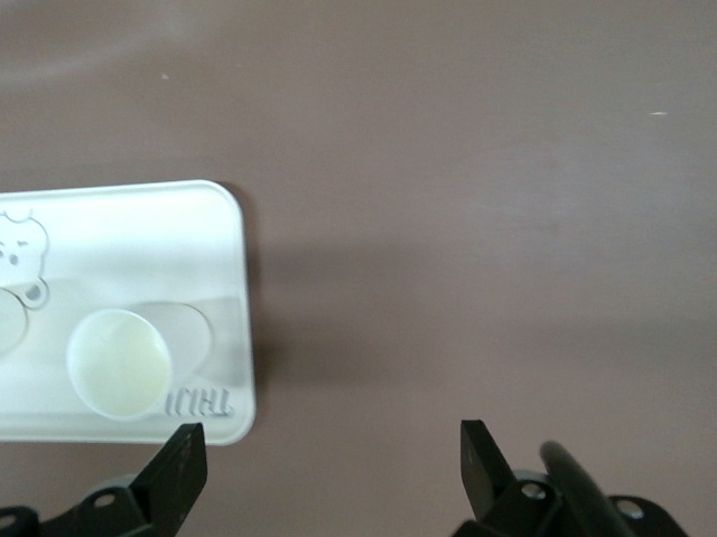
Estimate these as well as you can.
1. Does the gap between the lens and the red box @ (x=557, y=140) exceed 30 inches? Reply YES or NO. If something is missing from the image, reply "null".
null
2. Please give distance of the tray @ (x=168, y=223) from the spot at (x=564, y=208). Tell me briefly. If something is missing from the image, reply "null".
Somewhere around 12.4 inches.
